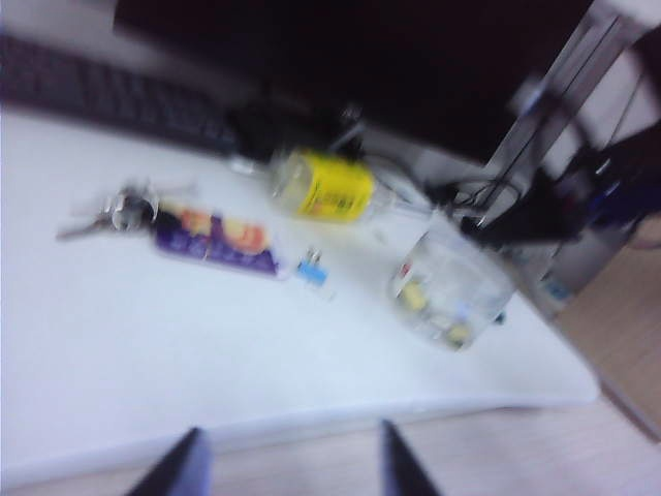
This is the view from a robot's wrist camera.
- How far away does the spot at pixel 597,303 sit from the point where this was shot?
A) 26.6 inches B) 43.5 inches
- A
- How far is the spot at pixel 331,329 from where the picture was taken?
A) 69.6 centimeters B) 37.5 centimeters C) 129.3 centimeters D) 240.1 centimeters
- B
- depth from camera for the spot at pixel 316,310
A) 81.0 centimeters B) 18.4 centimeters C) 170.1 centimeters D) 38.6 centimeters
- D
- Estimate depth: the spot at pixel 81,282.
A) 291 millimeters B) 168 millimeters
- A
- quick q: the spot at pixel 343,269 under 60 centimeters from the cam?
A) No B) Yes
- B
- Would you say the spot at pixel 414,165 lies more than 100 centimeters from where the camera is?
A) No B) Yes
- A
